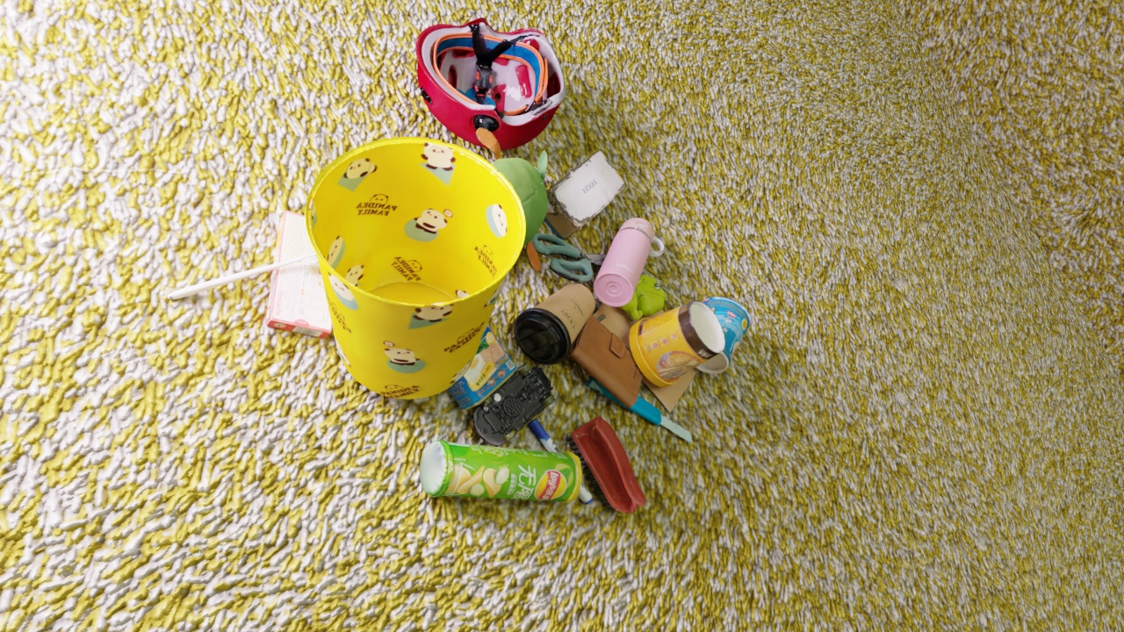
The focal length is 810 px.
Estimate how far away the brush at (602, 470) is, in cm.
117.9
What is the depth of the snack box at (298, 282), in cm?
103.0
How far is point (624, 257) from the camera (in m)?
1.304
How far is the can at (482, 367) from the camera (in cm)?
111.2
